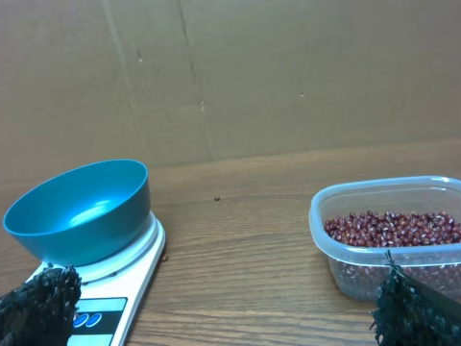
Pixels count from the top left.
What's the depth of the blue bowl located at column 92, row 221 in this frame (inches)? approximately 12.2 inches
Tell me the along-axis distance from the gripper's tips to the scale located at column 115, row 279. Use inches. approximately 7.4 inches
How far sideways must you move the gripper to be aligned with the scale (inches)? 5.1 inches to the left
how far left or right do the fingers have to go to be in line with the blue bowl
Use inches. 5.5 inches to the left
